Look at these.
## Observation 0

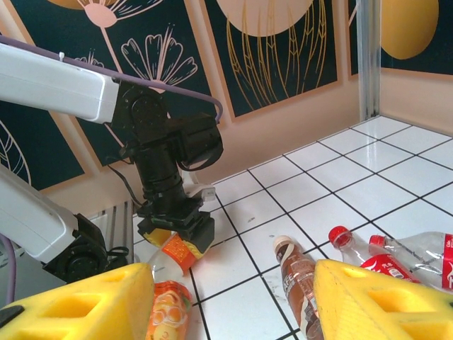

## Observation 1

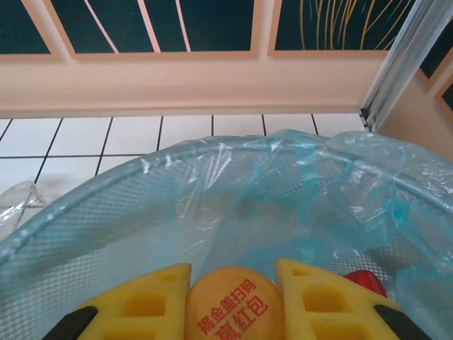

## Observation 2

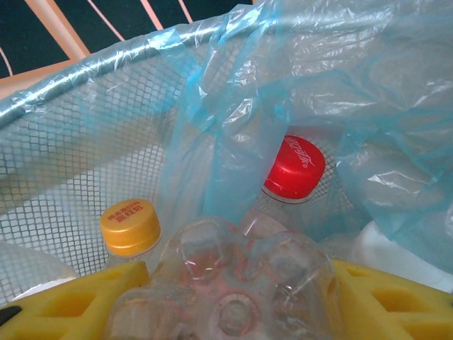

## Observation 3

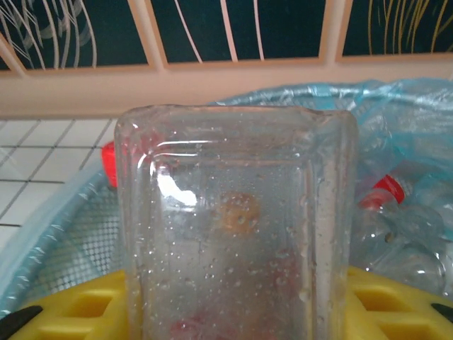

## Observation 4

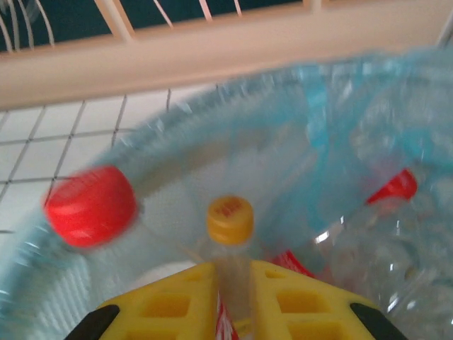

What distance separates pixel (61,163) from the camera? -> ~0.528 m
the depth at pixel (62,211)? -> ~0.090 m
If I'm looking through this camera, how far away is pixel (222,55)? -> ~0.559 m
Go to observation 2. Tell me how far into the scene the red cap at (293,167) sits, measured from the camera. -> ~0.125 m
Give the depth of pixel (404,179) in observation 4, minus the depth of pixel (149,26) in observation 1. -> -0.301 m
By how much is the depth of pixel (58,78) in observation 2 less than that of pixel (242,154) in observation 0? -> 0.645 m
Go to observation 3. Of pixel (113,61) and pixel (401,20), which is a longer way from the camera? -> pixel (113,61)
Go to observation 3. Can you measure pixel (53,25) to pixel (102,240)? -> ~0.609 m
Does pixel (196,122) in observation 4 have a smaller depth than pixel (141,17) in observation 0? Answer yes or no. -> yes
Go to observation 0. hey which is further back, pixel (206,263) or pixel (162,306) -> pixel (206,263)
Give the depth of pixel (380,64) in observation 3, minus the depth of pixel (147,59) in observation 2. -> 0.409 m
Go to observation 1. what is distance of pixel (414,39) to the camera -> ~0.456 m
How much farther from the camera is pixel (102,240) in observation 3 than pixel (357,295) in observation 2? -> 0.073 m
